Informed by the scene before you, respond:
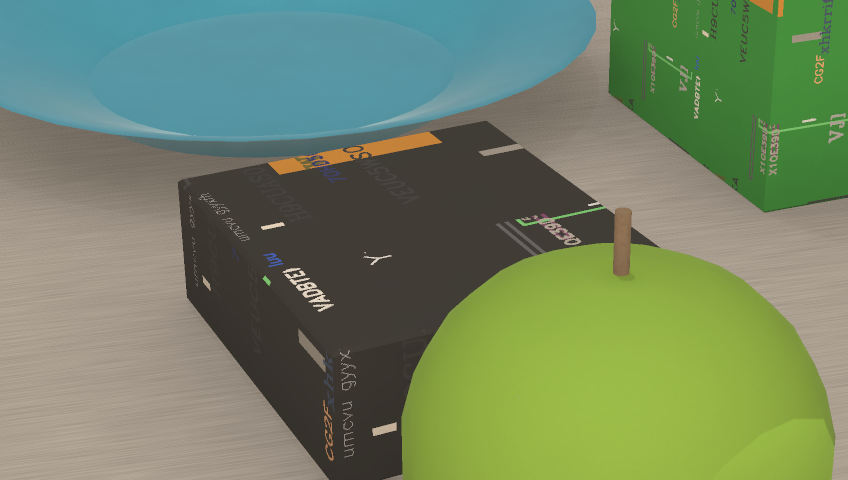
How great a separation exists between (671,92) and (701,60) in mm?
20

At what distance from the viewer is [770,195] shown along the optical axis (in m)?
0.437

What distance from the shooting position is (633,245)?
0.939 feet

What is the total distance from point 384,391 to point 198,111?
18.5 centimetres

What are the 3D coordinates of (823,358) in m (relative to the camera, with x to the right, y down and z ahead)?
(0.082, 0.024, 0.376)

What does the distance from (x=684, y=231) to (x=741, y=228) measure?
14mm

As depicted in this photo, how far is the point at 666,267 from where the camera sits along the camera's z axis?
0.277 m

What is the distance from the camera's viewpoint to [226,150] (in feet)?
1.536

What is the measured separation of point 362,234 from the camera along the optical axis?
1.194 ft

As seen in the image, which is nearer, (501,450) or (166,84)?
(501,450)

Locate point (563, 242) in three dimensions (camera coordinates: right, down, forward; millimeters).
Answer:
(27, 0, 359)

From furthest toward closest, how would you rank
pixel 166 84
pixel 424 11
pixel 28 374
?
pixel 424 11 → pixel 166 84 → pixel 28 374

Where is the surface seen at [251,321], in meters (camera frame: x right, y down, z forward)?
(-0.034, 0.016, 0.361)

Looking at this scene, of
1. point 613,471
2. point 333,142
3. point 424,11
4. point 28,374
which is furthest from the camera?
point 424,11

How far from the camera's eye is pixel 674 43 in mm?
468

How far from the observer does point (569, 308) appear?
10.51 inches

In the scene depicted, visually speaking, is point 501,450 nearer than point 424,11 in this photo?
Yes

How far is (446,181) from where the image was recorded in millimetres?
387

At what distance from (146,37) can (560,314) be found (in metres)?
0.310

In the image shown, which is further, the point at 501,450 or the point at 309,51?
the point at 309,51

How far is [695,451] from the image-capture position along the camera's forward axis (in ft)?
0.837

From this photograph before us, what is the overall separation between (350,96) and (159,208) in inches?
3.06

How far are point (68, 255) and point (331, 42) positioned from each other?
14.5 centimetres
